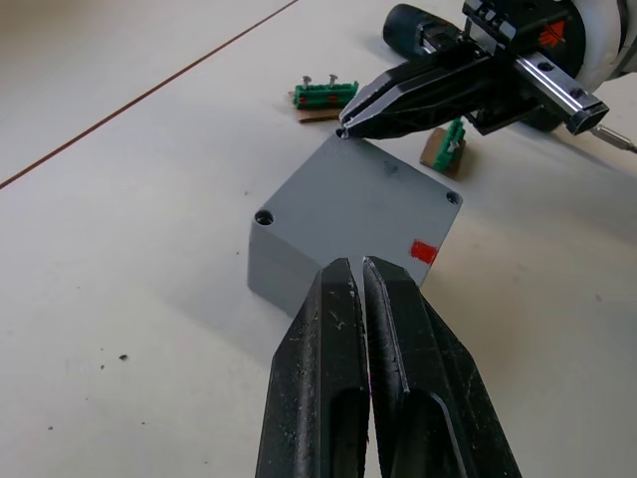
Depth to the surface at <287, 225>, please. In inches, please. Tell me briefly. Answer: The range from the camera to the surface at <287, 225> is 6.3 inches.
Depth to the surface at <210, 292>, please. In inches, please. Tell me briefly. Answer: The range from the camera to the surface at <210, 292> is 7.6 inches.
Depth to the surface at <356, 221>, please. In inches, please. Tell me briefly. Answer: The range from the camera to the surface at <356, 221> is 6.6 inches.
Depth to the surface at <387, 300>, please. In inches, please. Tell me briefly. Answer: The range from the camera to the surface at <387, 300> is 2.9 inches.
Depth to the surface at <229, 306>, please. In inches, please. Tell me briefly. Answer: The range from the camera to the surface at <229, 306> is 7.5 inches.
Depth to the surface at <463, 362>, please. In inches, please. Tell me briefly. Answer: The range from the camera to the surface at <463, 362> is 2.6 inches.
